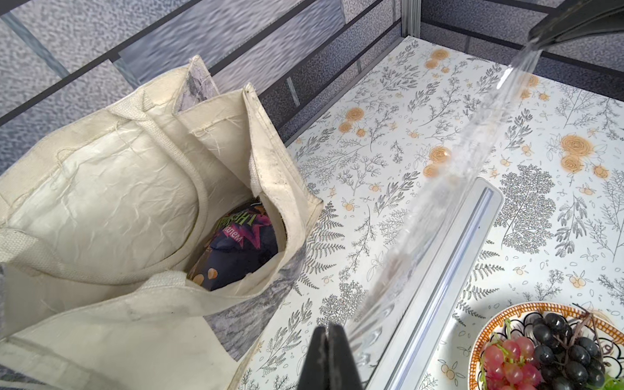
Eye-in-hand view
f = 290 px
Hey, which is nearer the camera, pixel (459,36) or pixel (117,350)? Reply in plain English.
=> Pixel (117,350) is in front.
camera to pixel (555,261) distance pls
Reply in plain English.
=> Its depth is about 403 mm.
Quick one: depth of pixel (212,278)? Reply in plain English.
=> Around 377 mm.
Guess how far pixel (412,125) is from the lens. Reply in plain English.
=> It's roughly 584 mm from the lens.
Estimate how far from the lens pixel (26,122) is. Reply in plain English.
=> 355 mm or so.
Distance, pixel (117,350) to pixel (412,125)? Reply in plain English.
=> Roughly 552 mm in a straight line.
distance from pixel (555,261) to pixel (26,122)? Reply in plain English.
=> Around 698 mm.
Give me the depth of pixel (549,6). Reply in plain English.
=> Close to 531 mm.
